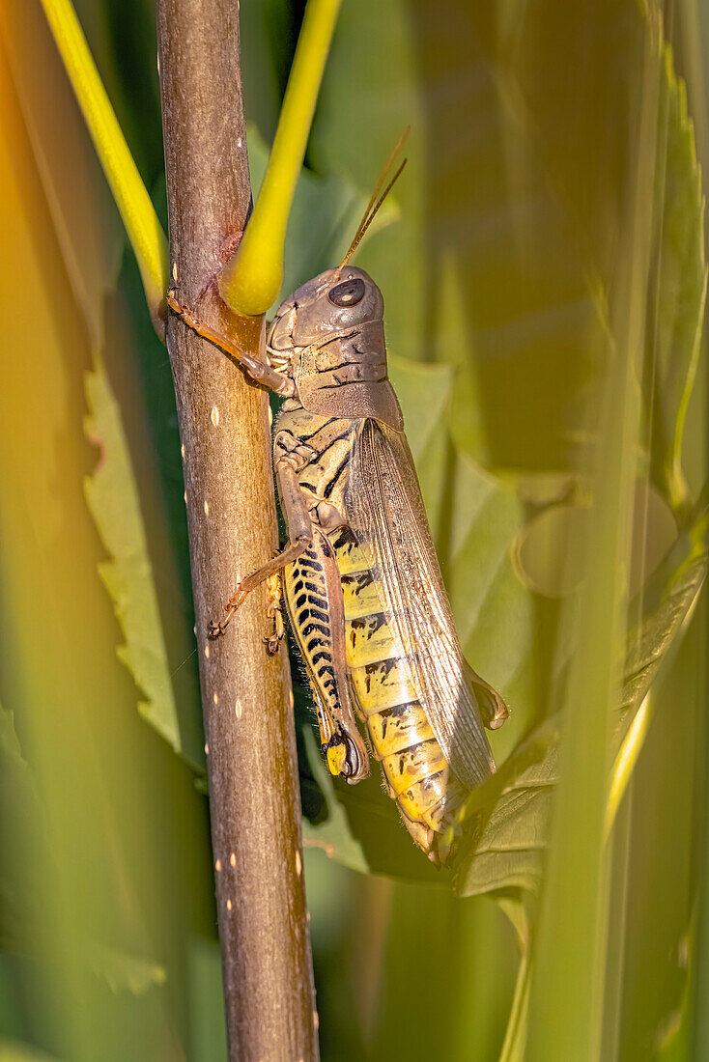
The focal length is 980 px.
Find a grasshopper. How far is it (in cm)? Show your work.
Position in the image: (365, 555)
Edge pixels: (306, 285), (439, 863)
Size in the image = √((439 - 306)² + (863 - 285)²) = 593 px
Actual size ≈ 3.7 cm
Distance from the camera = focal length × actual size / size in the image = 980 × 3.7 / 593 = 6.1 cm
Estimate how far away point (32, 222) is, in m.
0.059
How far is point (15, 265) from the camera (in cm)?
5.9
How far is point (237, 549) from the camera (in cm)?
4.6
